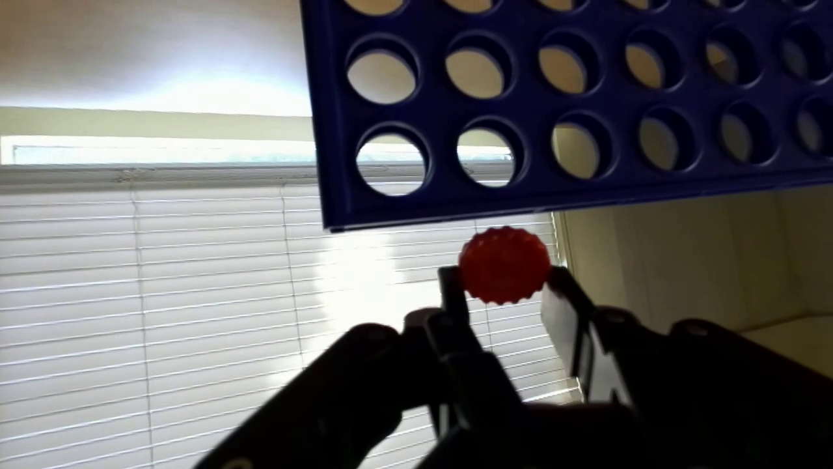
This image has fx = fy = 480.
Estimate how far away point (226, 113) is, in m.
0.68
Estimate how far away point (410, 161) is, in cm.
81.1
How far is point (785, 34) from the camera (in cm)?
19.6
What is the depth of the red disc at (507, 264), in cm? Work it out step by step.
Physical span ≈ 3.0 cm
Edge pixels: (460, 271), (549, 259)
Span in the image = √((549 - 460)² + (271 - 259)²) = 90 px
Distance = focal length × physical span / span in the image = 480 × 3.0 / 90 = 16.0 cm
